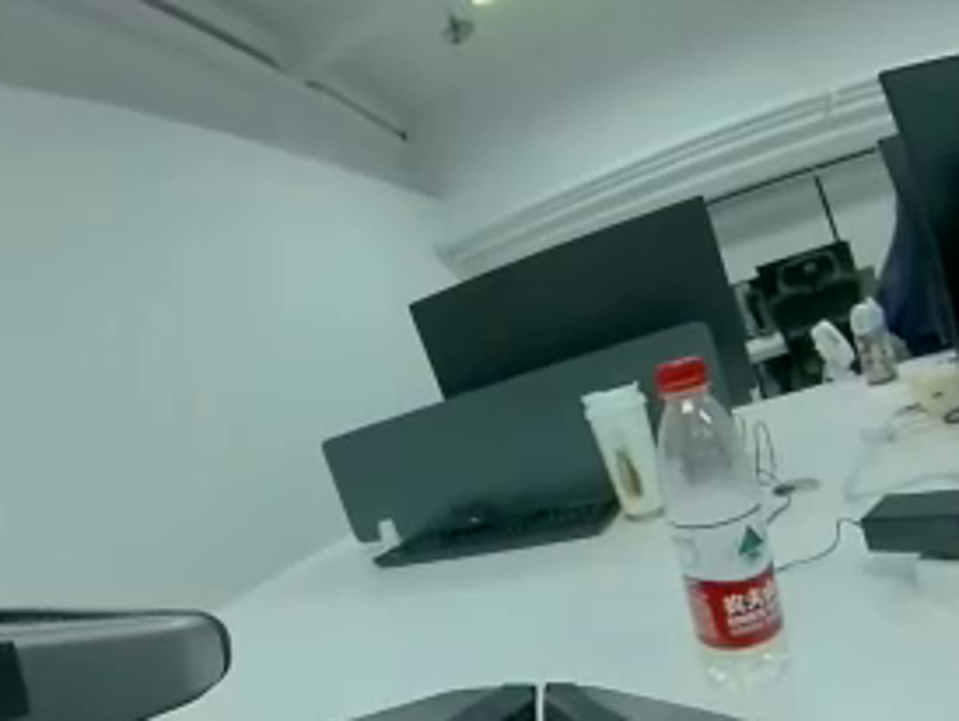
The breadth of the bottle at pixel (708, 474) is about 0.055 m.
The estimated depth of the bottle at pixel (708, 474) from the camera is 0.320 m.
